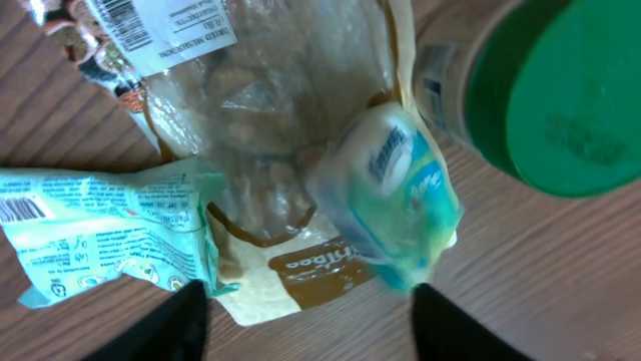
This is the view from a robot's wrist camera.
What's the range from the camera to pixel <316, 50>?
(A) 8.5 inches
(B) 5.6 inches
B
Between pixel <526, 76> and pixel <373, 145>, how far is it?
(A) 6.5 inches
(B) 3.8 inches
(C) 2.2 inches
C
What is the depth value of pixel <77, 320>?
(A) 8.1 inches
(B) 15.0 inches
A
